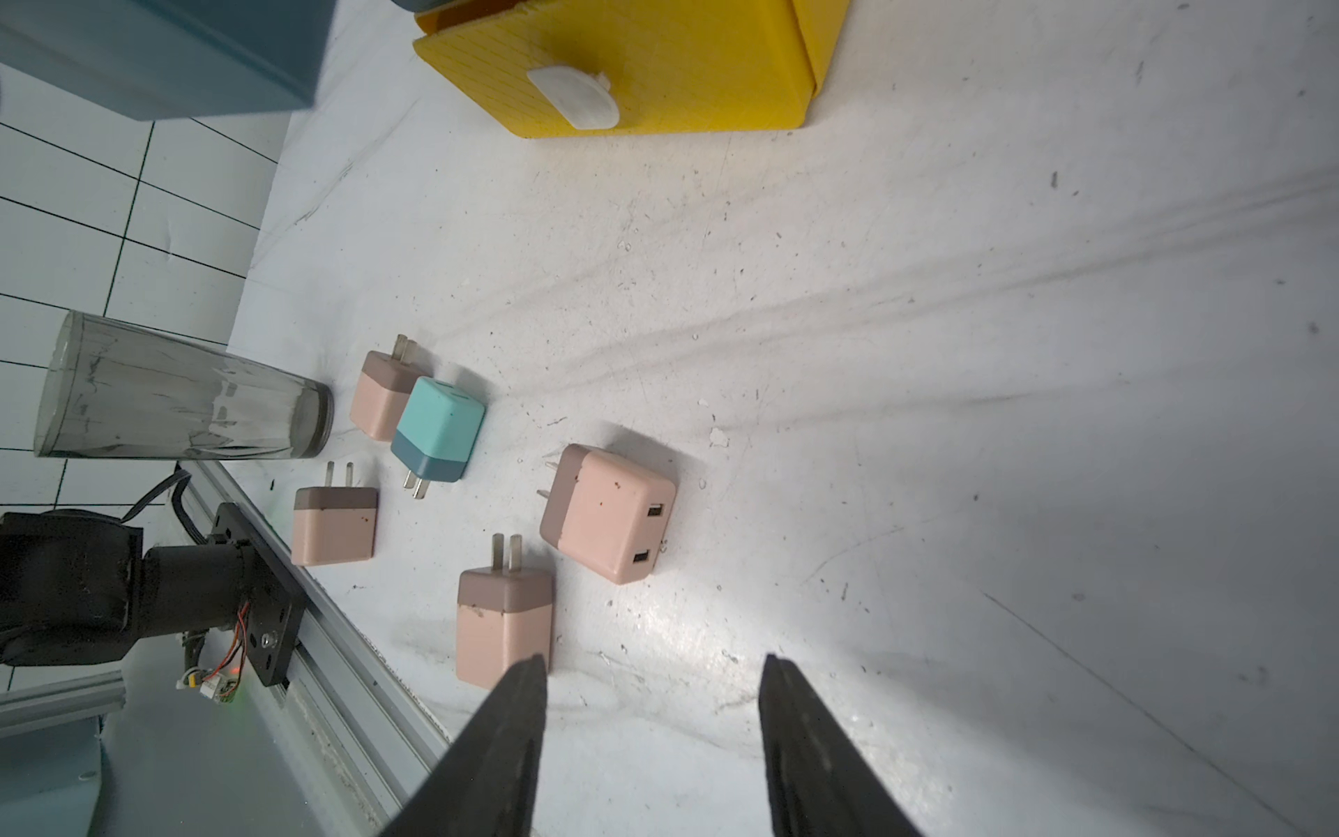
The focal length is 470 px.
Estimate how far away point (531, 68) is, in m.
0.202
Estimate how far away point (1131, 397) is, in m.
0.125
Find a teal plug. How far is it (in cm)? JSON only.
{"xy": [443, 416], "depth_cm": 25.4}
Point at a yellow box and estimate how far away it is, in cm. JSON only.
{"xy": [704, 65], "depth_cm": 16.8}
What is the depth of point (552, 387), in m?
0.245
